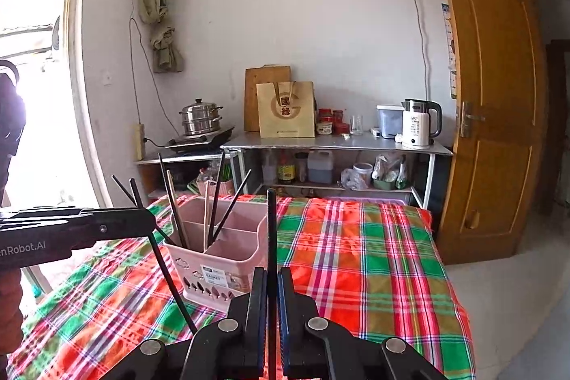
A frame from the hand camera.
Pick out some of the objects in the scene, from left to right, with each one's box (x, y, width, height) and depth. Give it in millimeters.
- pink plastic basket: [167, 198, 101, 114]; 329 mm
- wooden cutting board: [244, 66, 47, 66]; 1430 mm
- beige paper bag: [257, 82, 58, 56]; 1289 mm
- clear plastic container: [262, 149, 15, 36]; 1589 mm
- clear plastic container: [295, 152, 13, 30]; 1544 mm
- clear plastic container: [307, 150, 27, 34]; 1503 mm
- clear plastic container: [377, 105, 27, 34]; 1190 mm
- white electric kettle: [395, 99, 47, 50]; 983 mm

